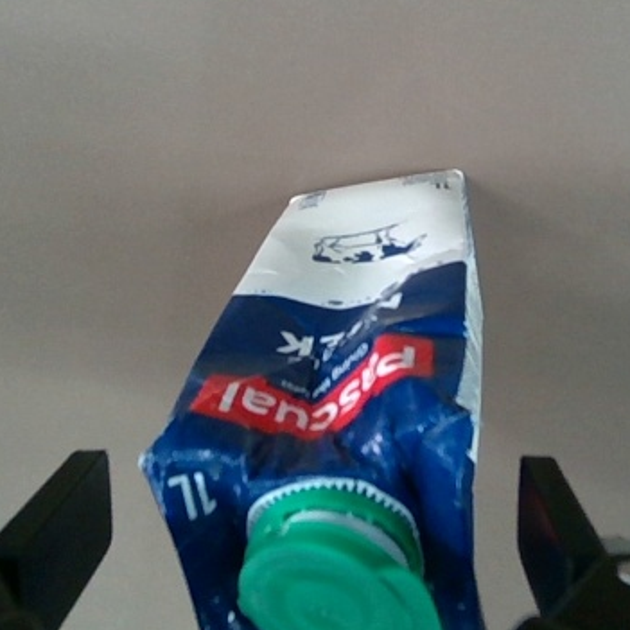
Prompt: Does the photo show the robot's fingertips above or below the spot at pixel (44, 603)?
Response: above

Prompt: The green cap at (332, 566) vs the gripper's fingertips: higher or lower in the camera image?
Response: lower

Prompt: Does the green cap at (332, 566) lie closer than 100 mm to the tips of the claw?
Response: yes

